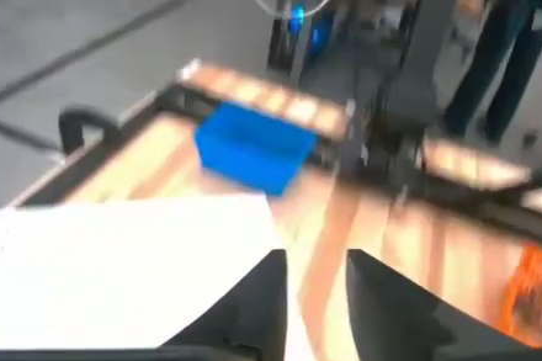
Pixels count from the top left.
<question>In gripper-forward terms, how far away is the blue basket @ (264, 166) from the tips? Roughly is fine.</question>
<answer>Around 42 cm.</answer>
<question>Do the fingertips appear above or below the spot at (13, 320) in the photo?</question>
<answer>Above.</answer>
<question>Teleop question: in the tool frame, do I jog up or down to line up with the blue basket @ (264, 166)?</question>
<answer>Down.</answer>
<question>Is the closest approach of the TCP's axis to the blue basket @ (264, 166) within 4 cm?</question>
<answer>No.</answer>
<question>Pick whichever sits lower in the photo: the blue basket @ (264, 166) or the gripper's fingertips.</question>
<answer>The gripper's fingertips.</answer>
